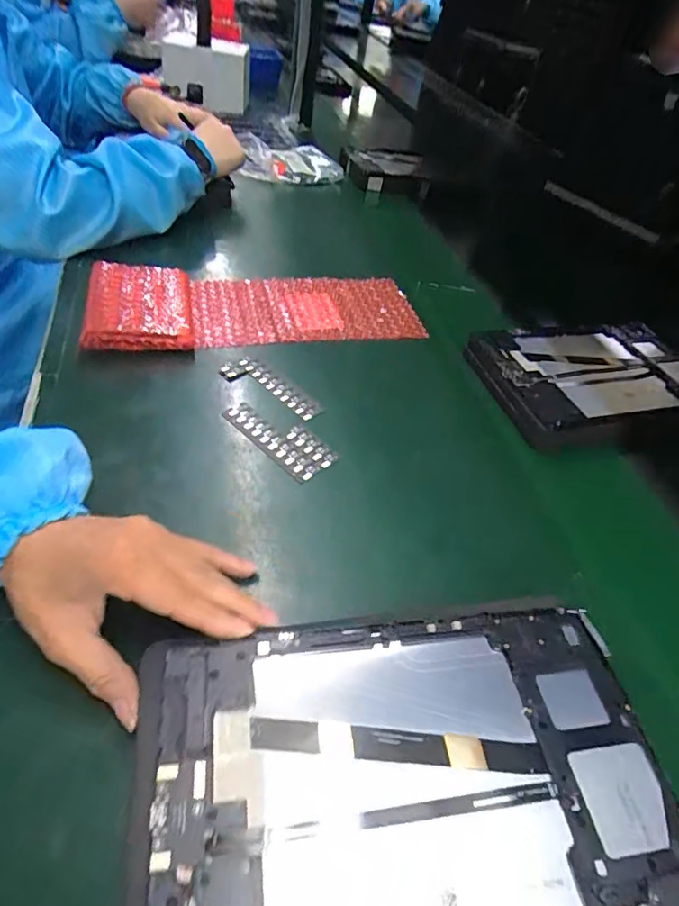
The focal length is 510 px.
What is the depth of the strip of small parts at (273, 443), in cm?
42.1
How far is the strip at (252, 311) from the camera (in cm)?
54.4
